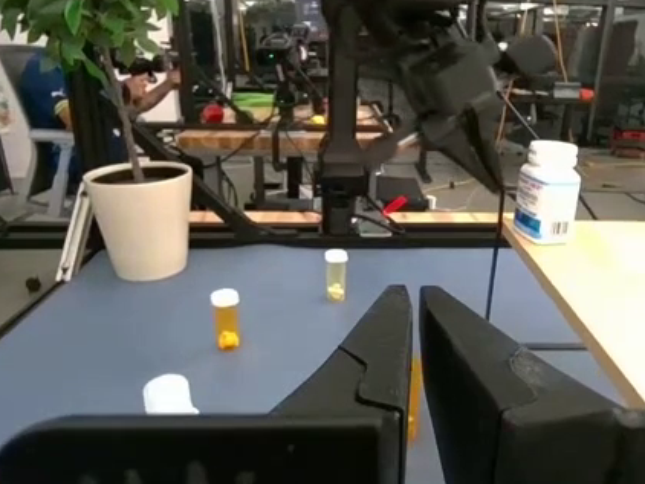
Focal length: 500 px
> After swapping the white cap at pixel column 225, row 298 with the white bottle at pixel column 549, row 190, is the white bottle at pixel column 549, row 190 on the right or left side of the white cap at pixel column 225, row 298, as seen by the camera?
left
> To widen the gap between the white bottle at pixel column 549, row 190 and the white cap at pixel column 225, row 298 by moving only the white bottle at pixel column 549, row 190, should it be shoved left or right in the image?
right
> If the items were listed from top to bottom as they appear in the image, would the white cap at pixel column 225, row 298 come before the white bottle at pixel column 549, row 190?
no
